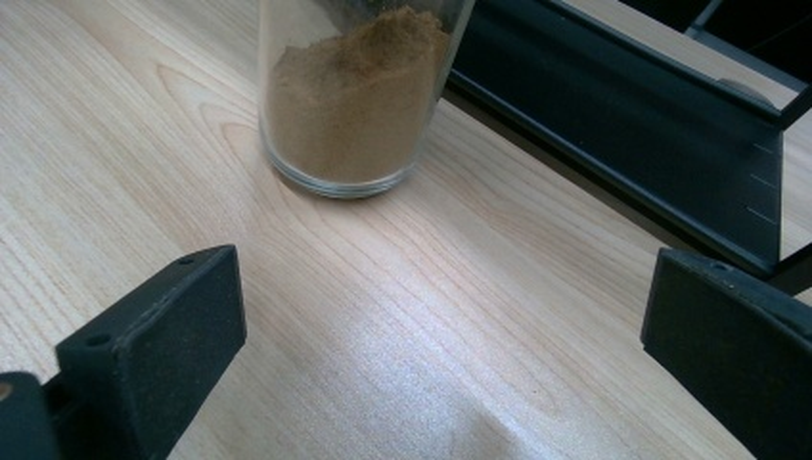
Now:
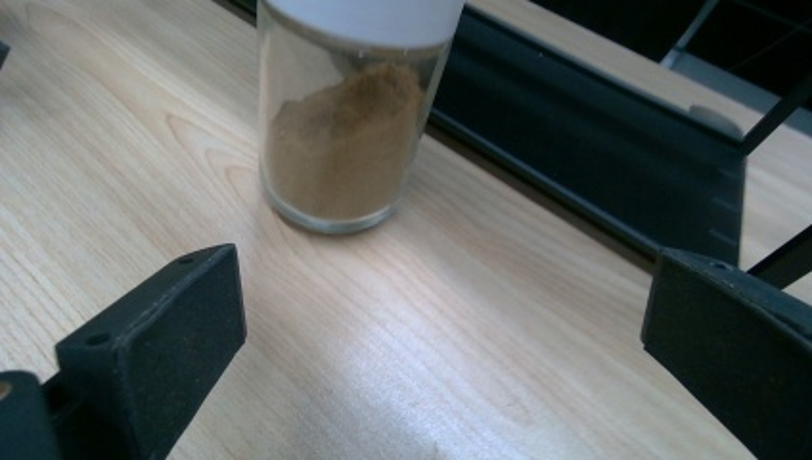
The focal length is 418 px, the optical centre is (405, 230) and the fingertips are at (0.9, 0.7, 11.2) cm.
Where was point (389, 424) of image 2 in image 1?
[402, 411]
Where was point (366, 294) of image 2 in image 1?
[377, 265]
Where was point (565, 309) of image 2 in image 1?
[593, 288]
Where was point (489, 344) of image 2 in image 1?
[511, 324]
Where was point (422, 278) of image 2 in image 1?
[438, 250]
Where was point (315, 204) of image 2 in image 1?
[320, 162]
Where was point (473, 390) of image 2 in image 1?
[495, 374]
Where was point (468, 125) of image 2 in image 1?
[487, 88]
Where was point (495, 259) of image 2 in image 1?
[516, 232]
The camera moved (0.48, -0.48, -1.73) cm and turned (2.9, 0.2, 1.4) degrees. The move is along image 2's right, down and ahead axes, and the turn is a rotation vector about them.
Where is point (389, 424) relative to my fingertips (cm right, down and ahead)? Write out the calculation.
Same point in image 1: (402, 411)
Lens distortion: small
Corrected for the turn = (402, 411) rotated by (-2.9, -0.2, -1.4) degrees = (405, 437)
Disparity in x = 405 − 389 = 16 px
Pixels from centre = 405 − 405 = 0 px
Depth = (focal length × move right − pixels from centre × move ahead) / disparity = (418 × 0.48 − 0 × (-1.73)) / 16 = (200.64 − 0) / 16 = 200.64 / 16 = 12.5 cm
Right of the camera = (x − centre x) × depth / focal length = (389 − 405) × 12.5 / 418 = -0.5 cm
Down from the camera = (y − centre y) × depth / focal length = (424 − 230) × 12.5 / 418 = 5.8 cm
Offset = (right, down, depth) − fingertips = (-0.5, 5.8, 12.5) − (0.9, 0.7, 11.2) = (-1.4, 5.1, 1.3) cm
If I closed now, would that point be between the fingertips? no
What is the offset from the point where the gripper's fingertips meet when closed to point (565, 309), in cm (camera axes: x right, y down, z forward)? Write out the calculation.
Same point in image 1: (593, 288)
Lens distortion: small
Corrected for the turn = (593, 288) rotated by (-2.9, -0.2, -1.4) degrees = (594, 305)
Disparity in x = 594 − 565 = 29 px
Pixels from centre = 594 − 405 = 189 px
Depth = (focal length × move right − pixels from centre × move ahead) / disparity = (418 × 0.48 − 189 × (-1.73)) / 29 = (200.64 − (-326.97)) / 29 = 527.61 / 29 = 18.2 cm
Right of the camera = (x − centre x) × depth / focal length = (565 − 405) × 18.2 / 418 = 7.0 cm
Down from the camera = (y − centre y) × depth / focal length = (309 − 230) × 18.2 / 418 = 3.4 cm
Offset = (right, down, depth) − fingertips = (7.0, 3.4, 18.2) − (0.9, 0.7, 11.2) = (6.1, 2.7, 7.0) cm
If I closed now, would that point be between the fingertips? no
